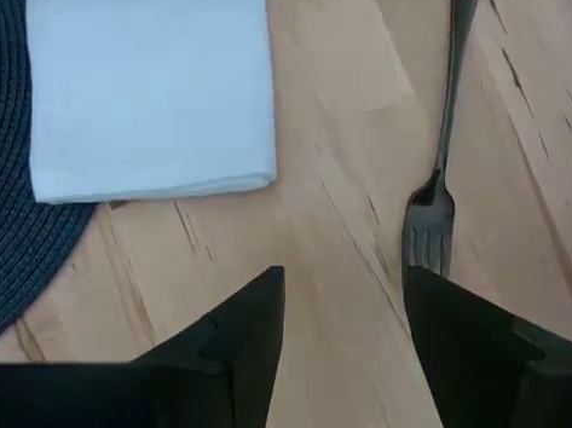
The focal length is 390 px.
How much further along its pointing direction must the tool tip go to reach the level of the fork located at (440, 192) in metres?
0.103 m
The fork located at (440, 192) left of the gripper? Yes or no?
no
